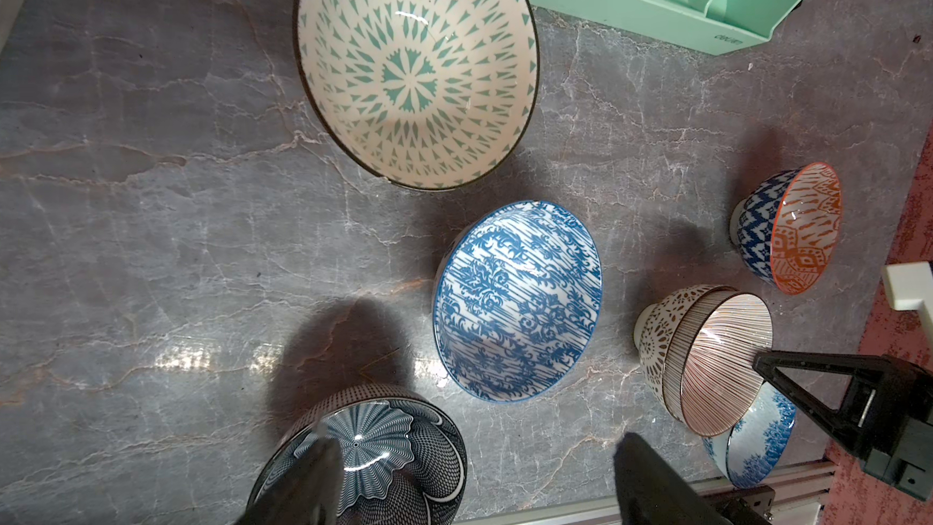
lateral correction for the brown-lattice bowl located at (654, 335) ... right
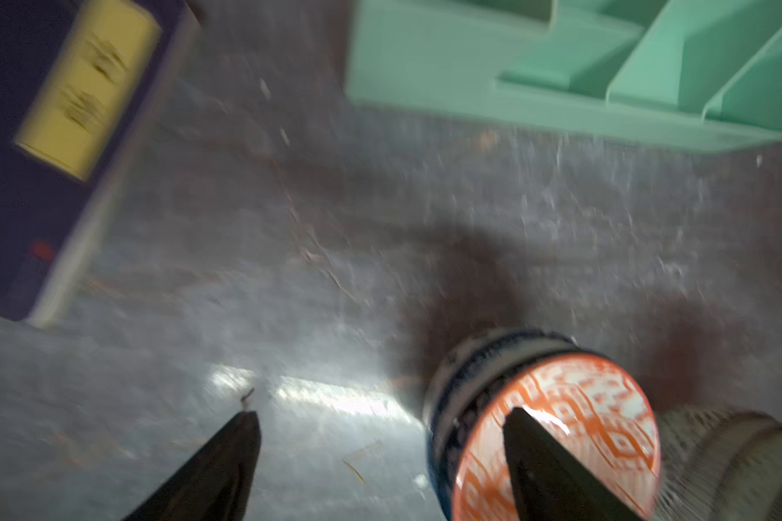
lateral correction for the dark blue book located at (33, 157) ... left
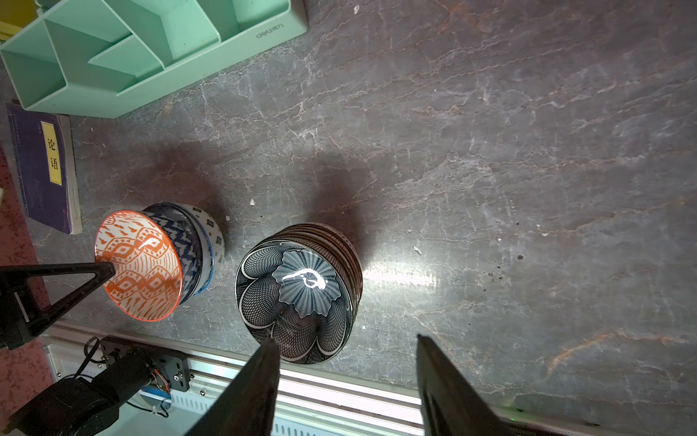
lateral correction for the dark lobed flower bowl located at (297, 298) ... left
